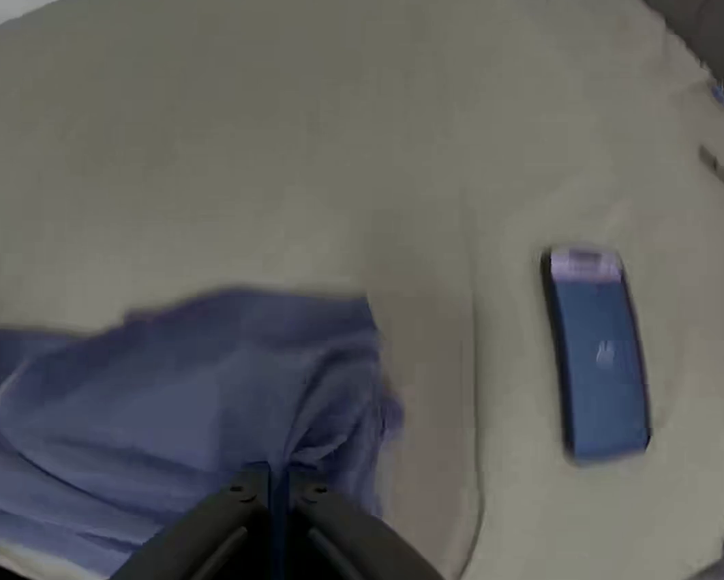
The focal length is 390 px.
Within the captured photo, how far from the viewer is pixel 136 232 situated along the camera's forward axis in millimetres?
272

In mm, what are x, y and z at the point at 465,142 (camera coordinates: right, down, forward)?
(92, -125, 315)

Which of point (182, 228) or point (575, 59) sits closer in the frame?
point (182, 228)

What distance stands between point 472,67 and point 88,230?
1.350 feet

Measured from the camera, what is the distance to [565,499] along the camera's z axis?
0.675 feet

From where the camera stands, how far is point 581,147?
1.051 ft

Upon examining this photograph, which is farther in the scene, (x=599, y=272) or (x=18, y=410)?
(x=599, y=272)

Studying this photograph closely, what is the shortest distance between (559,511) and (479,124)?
30.9cm

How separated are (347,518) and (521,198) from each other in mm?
282

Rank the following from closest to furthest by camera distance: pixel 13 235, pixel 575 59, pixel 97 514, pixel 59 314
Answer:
pixel 97 514 < pixel 59 314 < pixel 13 235 < pixel 575 59

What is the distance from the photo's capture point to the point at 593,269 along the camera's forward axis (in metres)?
0.267

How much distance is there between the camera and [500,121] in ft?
1.077

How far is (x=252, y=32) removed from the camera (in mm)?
402

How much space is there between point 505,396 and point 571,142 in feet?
0.813

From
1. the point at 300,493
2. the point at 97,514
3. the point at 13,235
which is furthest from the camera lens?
the point at 13,235

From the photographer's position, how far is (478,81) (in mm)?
354

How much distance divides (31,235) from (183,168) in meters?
0.165

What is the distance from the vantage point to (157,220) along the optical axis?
10.89 inches

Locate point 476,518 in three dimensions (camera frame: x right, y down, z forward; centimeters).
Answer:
(7.4, 13.3, 20.2)

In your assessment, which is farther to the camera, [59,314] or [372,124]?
[372,124]

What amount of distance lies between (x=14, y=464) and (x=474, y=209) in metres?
0.361

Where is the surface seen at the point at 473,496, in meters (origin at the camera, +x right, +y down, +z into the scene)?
(0.071, 0.120, 0.207)

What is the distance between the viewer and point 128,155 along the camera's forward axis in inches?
12.11
